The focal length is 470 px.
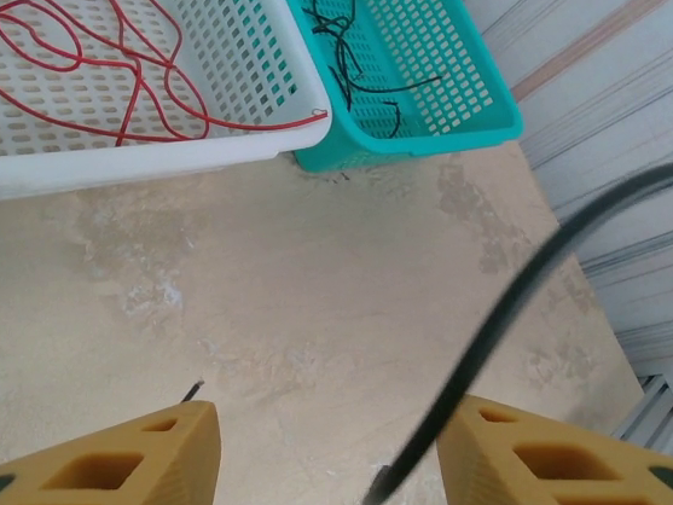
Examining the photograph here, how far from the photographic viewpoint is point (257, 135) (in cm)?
28.7

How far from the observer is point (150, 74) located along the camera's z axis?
0.377 m

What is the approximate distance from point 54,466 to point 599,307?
731 millimetres

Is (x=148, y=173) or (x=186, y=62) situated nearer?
(x=148, y=173)

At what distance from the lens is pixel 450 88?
21.17 inches

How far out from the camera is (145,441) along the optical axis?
0.073 metres

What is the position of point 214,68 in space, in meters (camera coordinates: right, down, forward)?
(-0.102, -0.154, 0.387)

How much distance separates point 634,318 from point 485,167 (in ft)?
1.087

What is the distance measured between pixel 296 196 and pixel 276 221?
38mm

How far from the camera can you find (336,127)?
0.348 meters

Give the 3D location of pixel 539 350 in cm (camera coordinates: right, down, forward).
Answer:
(23.5, 11.4, 55.3)

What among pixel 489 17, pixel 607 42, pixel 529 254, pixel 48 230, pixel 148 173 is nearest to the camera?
pixel 148 173

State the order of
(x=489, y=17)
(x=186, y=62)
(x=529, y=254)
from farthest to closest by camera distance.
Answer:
(x=489, y=17)
(x=529, y=254)
(x=186, y=62)

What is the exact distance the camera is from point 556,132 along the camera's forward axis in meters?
0.733

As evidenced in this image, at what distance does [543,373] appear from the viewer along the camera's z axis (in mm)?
540

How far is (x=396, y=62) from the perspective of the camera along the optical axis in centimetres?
57.3

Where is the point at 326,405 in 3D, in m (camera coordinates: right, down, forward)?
(-0.008, 0.119, 0.369)

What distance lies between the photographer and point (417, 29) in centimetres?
55.1

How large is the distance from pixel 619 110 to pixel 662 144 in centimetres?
7.3

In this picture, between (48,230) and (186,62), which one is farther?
(186,62)

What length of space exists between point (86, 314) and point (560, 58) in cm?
72.4

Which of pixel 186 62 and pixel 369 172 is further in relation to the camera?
pixel 369 172

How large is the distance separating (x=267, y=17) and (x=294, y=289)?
212mm
